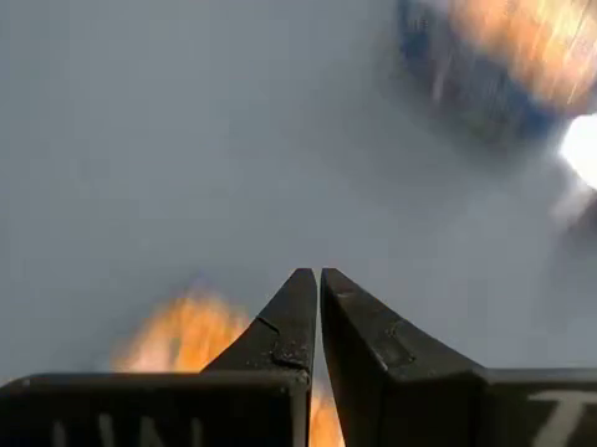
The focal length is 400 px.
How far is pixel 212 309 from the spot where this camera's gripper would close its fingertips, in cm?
9.4

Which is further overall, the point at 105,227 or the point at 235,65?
the point at 235,65

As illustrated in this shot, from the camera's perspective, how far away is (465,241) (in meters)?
0.22

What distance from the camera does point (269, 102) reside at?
0.25 meters

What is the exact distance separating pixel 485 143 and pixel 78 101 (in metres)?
0.24

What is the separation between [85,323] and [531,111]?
0.27 m

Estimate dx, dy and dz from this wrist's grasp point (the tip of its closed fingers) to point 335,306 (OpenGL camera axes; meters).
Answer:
(0.000, 0.001, 0.025)

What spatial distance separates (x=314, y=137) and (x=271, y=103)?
0.114 ft

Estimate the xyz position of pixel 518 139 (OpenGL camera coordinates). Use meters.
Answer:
(0.136, 0.052, -0.254)

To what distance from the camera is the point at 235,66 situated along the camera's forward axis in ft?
0.85

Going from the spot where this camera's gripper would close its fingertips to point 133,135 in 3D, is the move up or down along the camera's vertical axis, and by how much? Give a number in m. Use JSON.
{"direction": "up", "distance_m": 0.068}

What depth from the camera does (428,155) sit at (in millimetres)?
242

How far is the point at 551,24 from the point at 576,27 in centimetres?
1.2

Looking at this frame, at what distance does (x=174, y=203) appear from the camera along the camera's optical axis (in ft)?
0.69

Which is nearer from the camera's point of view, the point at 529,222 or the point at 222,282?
the point at 222,282

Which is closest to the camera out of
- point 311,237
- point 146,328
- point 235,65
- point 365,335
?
point 365,335

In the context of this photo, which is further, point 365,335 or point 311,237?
point 311,237

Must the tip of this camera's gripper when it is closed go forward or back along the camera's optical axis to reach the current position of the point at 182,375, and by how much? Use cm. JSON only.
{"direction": "back", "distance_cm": 7.2}

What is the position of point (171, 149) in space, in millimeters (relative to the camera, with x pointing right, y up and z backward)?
(-71, 41, -225)

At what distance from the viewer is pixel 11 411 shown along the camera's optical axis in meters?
0.03

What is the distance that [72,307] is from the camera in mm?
183

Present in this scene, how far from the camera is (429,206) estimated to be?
8.91 inches

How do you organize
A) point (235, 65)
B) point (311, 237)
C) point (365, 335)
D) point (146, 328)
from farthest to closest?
point (235, 65) → point (311, 237) → point (146, 328) → point (365, 335)

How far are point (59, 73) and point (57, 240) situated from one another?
0.367 feet

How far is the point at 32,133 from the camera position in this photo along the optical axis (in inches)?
8.68

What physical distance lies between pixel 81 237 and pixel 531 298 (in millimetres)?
228

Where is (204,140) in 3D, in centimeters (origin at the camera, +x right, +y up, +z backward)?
(-5.3, 4.7, -23.0)
